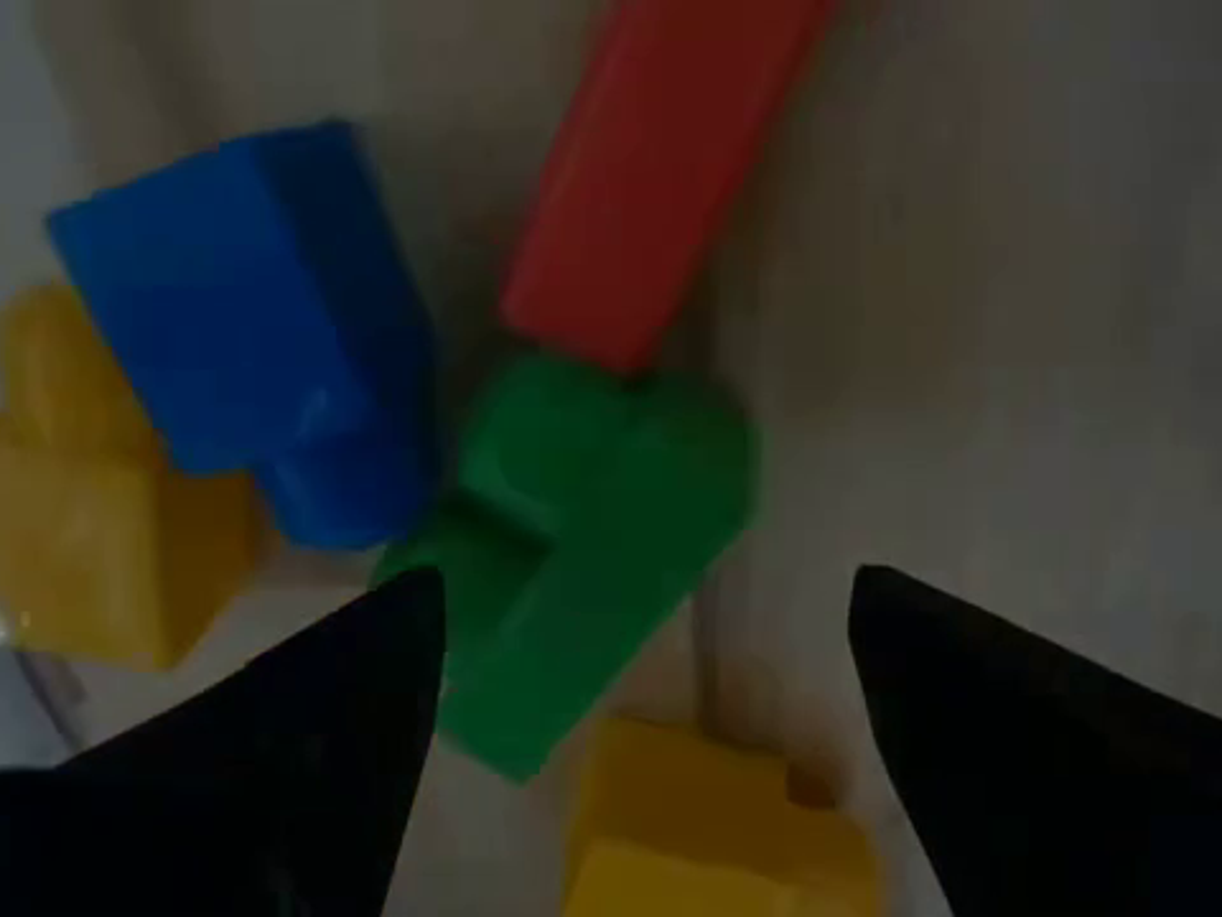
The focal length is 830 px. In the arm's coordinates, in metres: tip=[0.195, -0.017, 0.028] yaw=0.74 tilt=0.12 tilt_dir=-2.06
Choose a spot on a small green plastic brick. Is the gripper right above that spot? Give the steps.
Small green plastic brick: pixel (594, 518)
Going straight down, the gripper lands at: (666, 556)
Error right in the image ≈ -0.011 m
Error up in the image ≈ 0.006 m
Image right, in the arm's axes = (cos(yaw), sin(yaw)) = (cos(0.74), sin(0.74)) = (0.738, 0.674)
Image up, in the arm's axes = (-sin(yaw), cos(yaw)) = (-0.674, 0.738)
Move = error right * image right + error up * image up = -0.011 * (0.738, 0.674) + 0.006 * (-0.674, 0.738) = (-0.012, -0.003) m
Target = tip + move = (0.195, -0.017) + (-0.012, -0.003) = (0.183, -0.020) m
Length of the move = sqrt((-0.012)^2 + (-0.003)^2) = 0.012 m
Lined up (within 0.02 m)? 0.012 < 0.02, so yes
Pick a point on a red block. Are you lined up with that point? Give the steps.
Red block: pixel (696, 62)
Going straight down, the gripper lands at: (666, 556)
Error right in the image ≈ 0.001 m
Error up in the image ≈ 0.067 m
Image right, in the arm's axes = (cos(yaw), sin(yaw)) = (cos(0.74), sin(0.74)) = (0.738, 0.674)
Image up, in the arm's axes = (-sin(yaw), cos(yaw)) = (-0.674, 0.738)
Move = error right * image right + error up * image up = 0.001 * (0.738, 0.674) + 0.067 * (-0.674, 0.738) = (-0.044, 0.050) m
Target = tip + move = (0.195, -0.017) + (-0.044, 0.050) = (0.151, 0.033) m
Length of the move = sqrt((-0.044)^2 + 0.050^2) = 0.067 m
Lined up (within 0.02 m)? 0.067 >= 0.02, so no
